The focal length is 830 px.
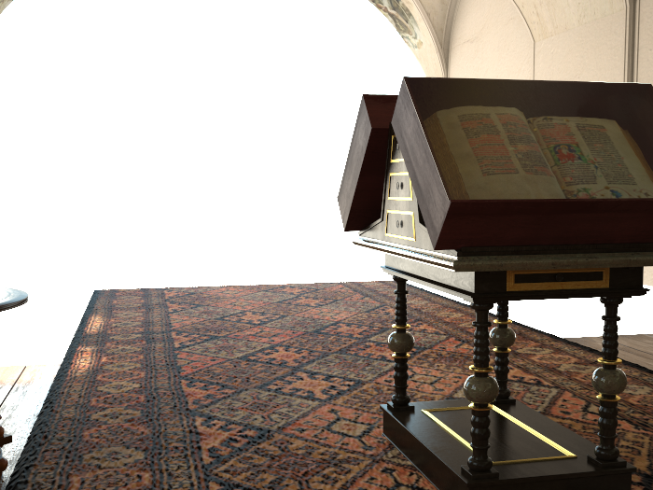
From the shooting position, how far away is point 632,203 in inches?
132

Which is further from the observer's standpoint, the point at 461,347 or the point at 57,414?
the point at 461,347

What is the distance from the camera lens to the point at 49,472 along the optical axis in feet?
14.0

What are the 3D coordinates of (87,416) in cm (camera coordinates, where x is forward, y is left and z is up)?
(530, 154, -110)

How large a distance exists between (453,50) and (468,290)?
677 inches

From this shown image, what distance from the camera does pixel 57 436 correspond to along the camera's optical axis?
487cm

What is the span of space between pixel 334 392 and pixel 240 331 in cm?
269

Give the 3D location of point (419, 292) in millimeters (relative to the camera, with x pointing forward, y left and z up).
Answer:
(11478, -1293, -664)

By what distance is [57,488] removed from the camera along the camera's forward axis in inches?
158

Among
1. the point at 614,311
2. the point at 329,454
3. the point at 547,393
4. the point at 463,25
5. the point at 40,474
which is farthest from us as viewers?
the point at 463,25

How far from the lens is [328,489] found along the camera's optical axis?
397 cm

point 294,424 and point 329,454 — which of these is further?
point 294,424

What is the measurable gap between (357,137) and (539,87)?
107 cm

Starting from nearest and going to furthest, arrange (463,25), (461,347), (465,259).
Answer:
(465,259) < (461,347) < (463,25)

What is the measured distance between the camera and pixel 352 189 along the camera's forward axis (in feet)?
15.2

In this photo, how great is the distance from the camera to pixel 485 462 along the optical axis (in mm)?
3614

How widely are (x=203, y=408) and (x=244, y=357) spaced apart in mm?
1635

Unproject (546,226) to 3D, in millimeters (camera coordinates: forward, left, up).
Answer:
(3359, -894, 75)

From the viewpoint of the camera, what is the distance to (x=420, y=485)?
401cm

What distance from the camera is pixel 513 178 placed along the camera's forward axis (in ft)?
10.9

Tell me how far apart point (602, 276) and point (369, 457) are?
63.9 inches

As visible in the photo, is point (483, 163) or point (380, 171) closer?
point (483, 163)

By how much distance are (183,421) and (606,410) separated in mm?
2642
